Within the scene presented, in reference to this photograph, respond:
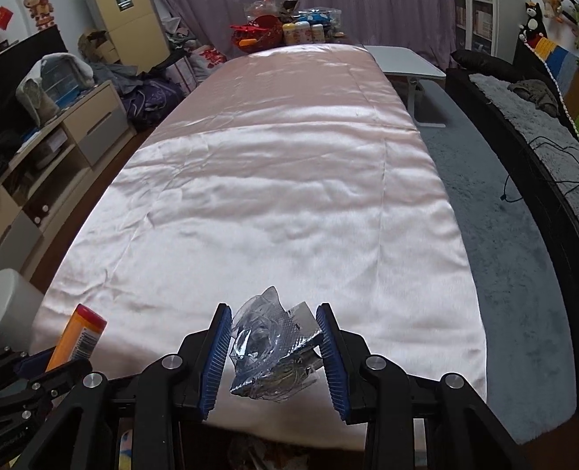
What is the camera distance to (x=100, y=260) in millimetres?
294

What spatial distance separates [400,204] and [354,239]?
0.236 ft

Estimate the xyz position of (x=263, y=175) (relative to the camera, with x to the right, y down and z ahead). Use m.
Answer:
(-0.032, -0.077, 0.342)

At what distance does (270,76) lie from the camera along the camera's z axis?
2.048 ft

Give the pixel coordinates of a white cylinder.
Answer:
[7,304]

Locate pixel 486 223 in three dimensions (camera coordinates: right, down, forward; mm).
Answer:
(623, -41, 694)

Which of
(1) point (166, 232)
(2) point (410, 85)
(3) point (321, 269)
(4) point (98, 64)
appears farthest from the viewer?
(4) point (98, 64)

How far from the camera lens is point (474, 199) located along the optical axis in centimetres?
76.4

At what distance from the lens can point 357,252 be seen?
246 mm

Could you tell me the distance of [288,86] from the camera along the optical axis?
54.8 cm

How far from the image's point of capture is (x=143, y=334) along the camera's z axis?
0.22 meters

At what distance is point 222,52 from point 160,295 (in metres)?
2.55

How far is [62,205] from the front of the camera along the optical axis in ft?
3.59

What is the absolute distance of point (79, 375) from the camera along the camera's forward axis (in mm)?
126

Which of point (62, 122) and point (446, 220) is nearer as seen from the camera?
point (446, 220)

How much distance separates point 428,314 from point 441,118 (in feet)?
4.29

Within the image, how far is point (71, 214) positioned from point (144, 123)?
0.82 meters

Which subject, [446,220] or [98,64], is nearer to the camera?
[446,220]

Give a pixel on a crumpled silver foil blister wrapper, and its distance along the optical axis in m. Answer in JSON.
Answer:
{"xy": [272, 348], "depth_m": 0.104}
